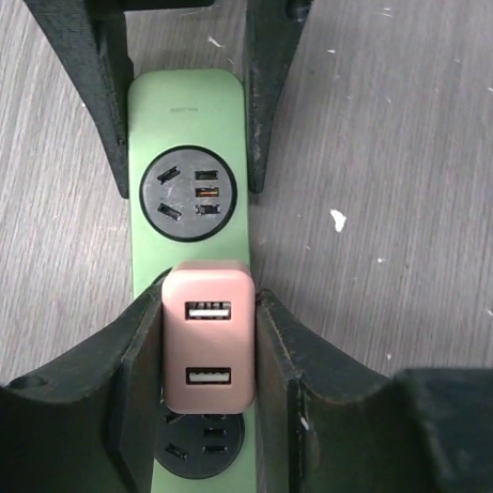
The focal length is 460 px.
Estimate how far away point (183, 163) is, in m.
0.17
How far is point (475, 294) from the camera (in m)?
0.21
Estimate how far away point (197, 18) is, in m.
0.23
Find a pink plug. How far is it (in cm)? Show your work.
Location: (209, 338)
Edge pixels: (208, 261), (208, 413)
Size in pixels = 413 - 261 = 152 px
Actual size ≈ 4.1 cm
Depth = focal length * actual size / size in pixels = 460 * 4.1 / 152 = 12.4 cm
